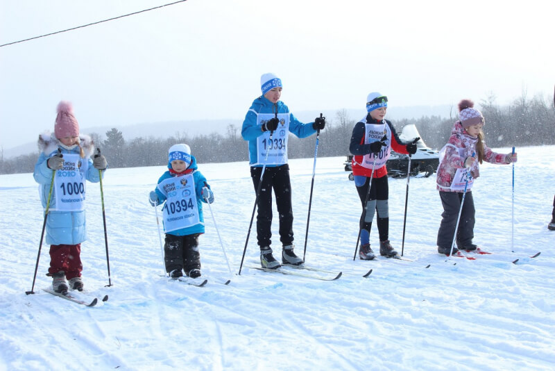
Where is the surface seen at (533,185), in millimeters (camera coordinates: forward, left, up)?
(10984, -6181, 8)

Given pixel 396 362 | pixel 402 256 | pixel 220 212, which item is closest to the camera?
pixel 396 362

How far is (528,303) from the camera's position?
330cm

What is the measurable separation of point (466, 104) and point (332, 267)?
259cm

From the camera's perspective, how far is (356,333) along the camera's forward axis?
2.86 metres

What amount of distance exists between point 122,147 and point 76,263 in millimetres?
65480

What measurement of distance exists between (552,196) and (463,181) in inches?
220

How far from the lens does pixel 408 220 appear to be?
8320 mm

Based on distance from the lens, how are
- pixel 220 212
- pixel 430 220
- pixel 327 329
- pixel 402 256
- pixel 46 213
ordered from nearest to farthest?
pixel 327 329 → pixel 46 213 → pixel 402 256 → pixel 430 220 → pixel 220 212

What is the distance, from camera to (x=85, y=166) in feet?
14.6

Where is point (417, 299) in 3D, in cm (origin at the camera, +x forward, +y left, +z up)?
(346, -107, -87)

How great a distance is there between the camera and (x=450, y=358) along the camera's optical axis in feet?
8.05

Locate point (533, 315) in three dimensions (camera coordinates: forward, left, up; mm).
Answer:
(3053, -1718, -874)

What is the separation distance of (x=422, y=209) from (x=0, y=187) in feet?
61.1

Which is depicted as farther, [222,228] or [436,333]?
[222,228]

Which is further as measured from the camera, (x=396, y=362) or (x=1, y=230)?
(x=1, y=230)

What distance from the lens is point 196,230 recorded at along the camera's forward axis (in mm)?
4668

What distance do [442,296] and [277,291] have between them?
1.33 meters

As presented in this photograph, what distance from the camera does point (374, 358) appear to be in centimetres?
249

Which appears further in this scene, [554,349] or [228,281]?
[228,281]

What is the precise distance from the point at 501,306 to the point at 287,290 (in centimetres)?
163

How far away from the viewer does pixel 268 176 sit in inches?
195

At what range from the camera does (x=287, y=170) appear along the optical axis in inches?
200
